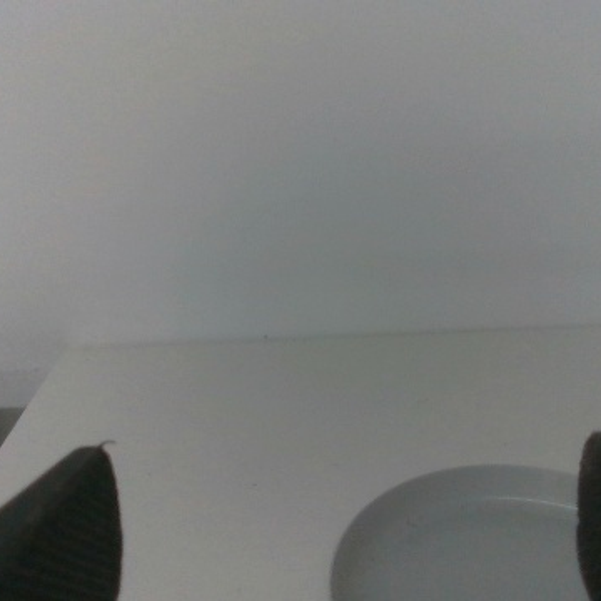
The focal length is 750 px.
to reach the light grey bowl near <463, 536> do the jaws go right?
Yep.
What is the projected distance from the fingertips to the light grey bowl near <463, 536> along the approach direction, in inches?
9.3 inches.
